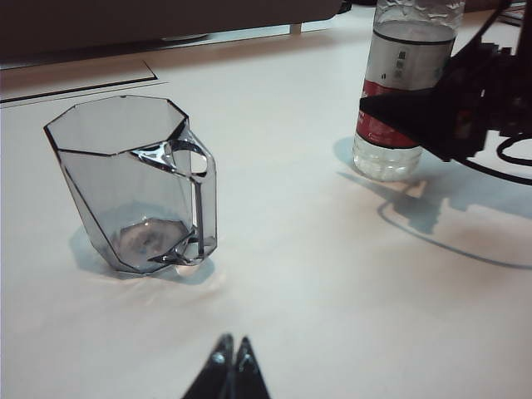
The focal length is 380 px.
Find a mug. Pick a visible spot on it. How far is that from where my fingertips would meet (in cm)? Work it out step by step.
Where the fingertips would meet: pixel (236, 351), depth: about 9.5 cm
Mug: pixel (133, 183), depth: about 22.2 cm
Forward = object depth - fingertip depth = 22.2 - 9.5 = 12.7 cm
Right of the fingertips: about -7.3 cm
Down from the fingertips: about -4.8 cm
Total distance = sqrt(forward^2 + right^2 + down^2) = sqrt(12.7^2 + (-7.3)^2 + (-4.8)^2) = 15.4 cm
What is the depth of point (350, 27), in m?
0.838
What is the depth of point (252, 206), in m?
0.338
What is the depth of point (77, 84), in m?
0.559
